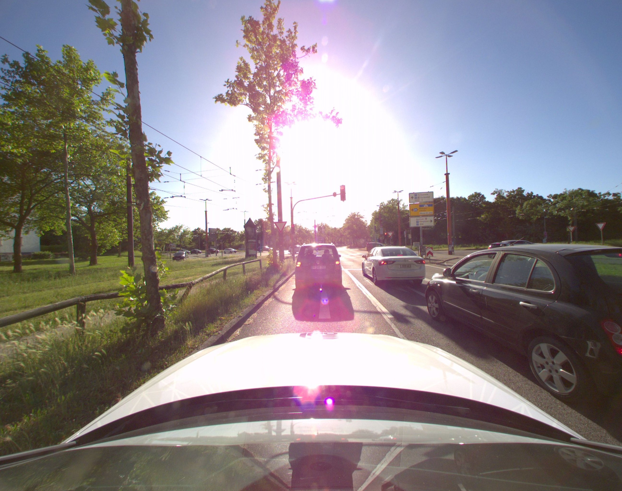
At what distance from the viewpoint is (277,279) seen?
9761 millimetres

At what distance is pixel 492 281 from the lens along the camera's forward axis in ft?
11.3

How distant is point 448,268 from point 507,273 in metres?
0.99

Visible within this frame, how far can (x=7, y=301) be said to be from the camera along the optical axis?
707 cm

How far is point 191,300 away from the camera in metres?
5.16

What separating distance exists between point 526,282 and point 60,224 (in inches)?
1735

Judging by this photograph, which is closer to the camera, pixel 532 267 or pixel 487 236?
pixel 532 267

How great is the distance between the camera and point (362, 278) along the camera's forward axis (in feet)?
34.6

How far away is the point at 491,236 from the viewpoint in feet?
198

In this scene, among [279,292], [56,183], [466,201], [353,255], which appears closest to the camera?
[279,292]

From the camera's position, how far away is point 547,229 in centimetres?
5582

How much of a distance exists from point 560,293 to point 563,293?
2 cm

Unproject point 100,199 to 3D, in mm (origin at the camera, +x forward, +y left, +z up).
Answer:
(23300, 21513, 4447)

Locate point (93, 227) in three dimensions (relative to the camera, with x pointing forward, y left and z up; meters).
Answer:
(26.97, 25.71, 1.88)

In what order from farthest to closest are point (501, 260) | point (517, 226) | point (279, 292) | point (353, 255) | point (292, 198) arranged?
point (517, 226)
point (292, 198)
point (353, 255)
point (279, 292)
point (501, 260)

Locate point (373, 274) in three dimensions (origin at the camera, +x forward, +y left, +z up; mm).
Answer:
(9264, -2315, -1198)

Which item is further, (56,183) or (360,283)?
(56,183)

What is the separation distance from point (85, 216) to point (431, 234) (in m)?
75.1

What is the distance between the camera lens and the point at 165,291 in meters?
3.73

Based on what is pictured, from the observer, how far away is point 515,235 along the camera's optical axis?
58.8 meters

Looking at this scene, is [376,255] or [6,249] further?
[6,249]

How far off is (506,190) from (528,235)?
13.3 meters

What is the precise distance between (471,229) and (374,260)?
67.9 meters
